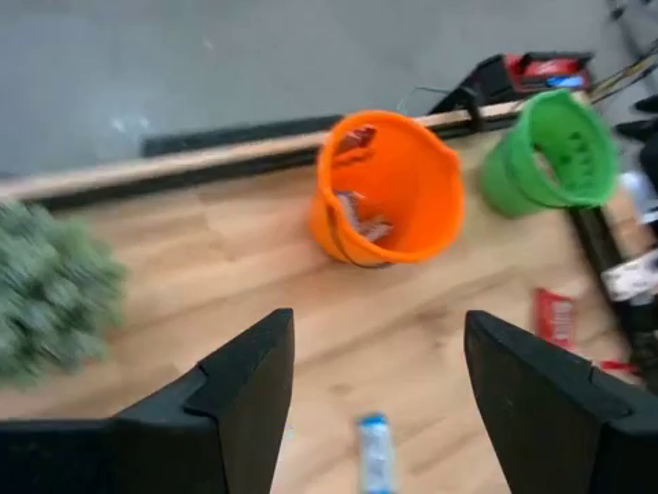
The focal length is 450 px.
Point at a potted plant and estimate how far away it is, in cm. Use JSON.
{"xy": [10, 295], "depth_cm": 30.7}
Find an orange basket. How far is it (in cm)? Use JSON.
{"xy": [387, 165], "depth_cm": 54.7}
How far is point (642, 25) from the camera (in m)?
2.453
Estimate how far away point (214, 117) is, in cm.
145.5
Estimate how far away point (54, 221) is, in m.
0.353
